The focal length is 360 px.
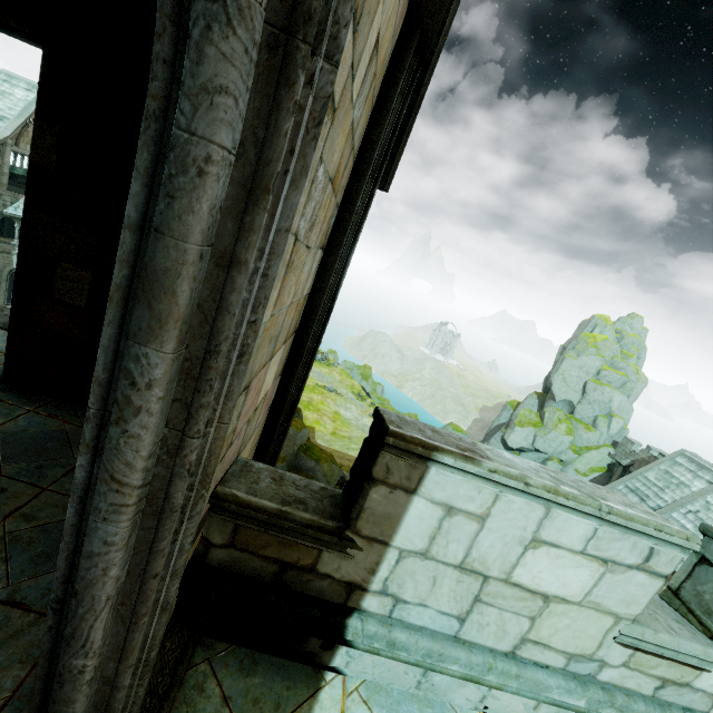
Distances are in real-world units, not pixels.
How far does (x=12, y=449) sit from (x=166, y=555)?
3171 mm

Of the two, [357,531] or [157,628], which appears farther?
[357,531]

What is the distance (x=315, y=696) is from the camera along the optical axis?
98.0 inches

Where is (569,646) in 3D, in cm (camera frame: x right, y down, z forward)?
(155, 211, 259)

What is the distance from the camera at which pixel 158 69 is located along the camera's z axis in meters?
1.01

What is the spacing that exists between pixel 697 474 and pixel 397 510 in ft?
115

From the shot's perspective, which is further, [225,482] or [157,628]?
[225,482]

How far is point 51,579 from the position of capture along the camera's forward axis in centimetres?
255

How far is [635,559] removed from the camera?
237 cm

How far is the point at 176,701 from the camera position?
2.20 metres

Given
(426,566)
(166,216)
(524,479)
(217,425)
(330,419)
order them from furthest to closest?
(330,419) → (426,566) → (524,479) → (217,425) → (166,216)

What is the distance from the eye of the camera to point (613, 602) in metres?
2.48

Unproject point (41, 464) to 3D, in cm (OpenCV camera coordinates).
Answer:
(-302, 103, 342)

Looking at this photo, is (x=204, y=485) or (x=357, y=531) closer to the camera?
(x=204, y=485)

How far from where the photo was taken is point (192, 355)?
4.15ft

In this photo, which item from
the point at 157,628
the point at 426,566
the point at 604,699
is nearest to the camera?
the point at 157,628

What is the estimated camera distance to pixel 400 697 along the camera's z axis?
8.74 feet

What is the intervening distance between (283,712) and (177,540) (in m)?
1.74

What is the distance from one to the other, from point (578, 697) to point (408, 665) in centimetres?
124

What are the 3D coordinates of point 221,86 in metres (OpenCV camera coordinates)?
(-0.36, -0.71, 0.94)

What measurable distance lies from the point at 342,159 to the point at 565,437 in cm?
3997

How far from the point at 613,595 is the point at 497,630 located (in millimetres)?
830

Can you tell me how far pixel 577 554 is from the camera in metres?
2.38
